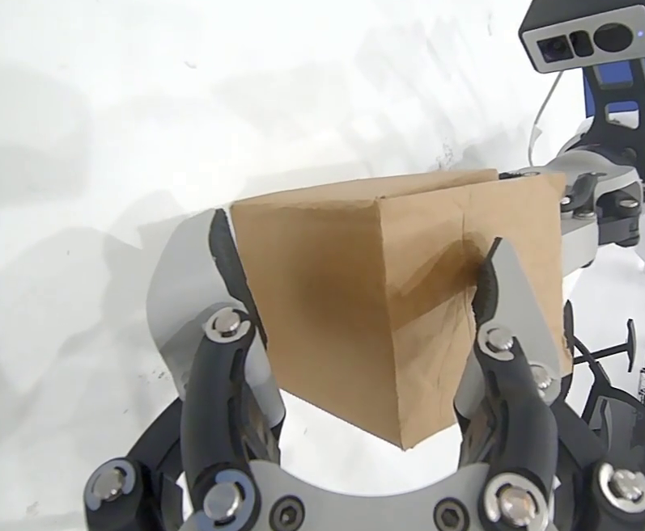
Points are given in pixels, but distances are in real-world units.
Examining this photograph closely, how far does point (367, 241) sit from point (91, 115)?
0.099 metres

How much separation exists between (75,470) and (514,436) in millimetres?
139

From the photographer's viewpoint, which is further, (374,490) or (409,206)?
(374,490)

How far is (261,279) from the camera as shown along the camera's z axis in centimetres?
15.2

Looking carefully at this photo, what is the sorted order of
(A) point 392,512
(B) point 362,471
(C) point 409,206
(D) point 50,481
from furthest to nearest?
(B) point 362,471, (D) point 50,481, (C) point 409,206, (A) point 392,512

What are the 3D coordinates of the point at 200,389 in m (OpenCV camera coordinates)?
(-0.023, 0.024, 0.078)

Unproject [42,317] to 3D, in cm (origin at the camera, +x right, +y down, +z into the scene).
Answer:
(-8.5, 1.6, 12.5)

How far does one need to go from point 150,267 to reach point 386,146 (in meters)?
0.148

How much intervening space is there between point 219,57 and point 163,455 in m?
0.141

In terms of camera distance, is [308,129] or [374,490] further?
[374,490]

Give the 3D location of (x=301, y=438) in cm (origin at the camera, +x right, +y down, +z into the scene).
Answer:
(-1.0, 8.8, 20.1)

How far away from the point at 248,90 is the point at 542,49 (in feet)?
0.527

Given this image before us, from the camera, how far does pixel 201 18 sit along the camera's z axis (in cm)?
14.8

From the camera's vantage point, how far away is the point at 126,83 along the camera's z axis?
0.440 ft

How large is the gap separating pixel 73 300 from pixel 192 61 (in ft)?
0.311

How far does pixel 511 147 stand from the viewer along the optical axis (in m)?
0.352

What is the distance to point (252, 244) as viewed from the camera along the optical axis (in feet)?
0.501

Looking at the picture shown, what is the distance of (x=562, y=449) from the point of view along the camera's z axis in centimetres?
7.6

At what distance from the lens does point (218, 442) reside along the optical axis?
7.0 cm

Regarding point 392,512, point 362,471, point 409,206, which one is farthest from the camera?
point 362,471

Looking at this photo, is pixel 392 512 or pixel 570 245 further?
pixel 570 245

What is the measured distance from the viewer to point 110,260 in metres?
0.137

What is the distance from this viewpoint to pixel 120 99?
5.25 inches
